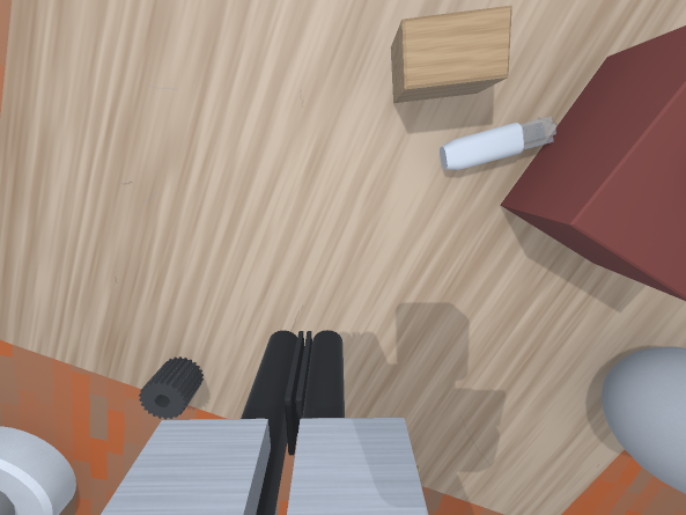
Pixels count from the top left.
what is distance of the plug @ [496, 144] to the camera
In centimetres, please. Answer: 13.7 centimetres.
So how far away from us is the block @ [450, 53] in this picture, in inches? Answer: Its depth is about 4.3 inches.
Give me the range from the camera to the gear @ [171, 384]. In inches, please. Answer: 6.7 inches from the camera.
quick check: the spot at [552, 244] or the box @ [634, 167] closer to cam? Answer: The box @ [634, 167], by the look of it.
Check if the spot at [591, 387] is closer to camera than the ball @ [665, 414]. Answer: No
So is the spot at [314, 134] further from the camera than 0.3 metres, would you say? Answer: No
